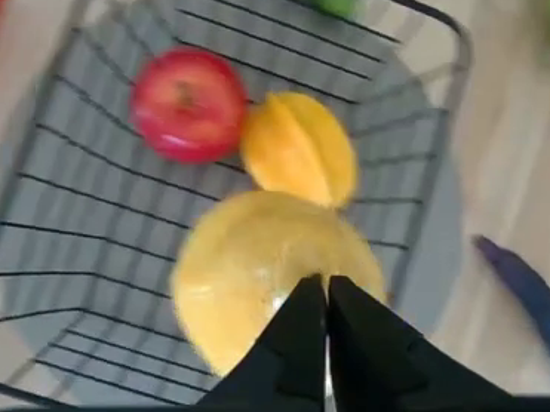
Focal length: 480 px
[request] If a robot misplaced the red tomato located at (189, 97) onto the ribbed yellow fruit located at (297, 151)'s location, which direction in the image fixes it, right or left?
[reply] left
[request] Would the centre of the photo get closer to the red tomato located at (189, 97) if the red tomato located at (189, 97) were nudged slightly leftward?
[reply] no
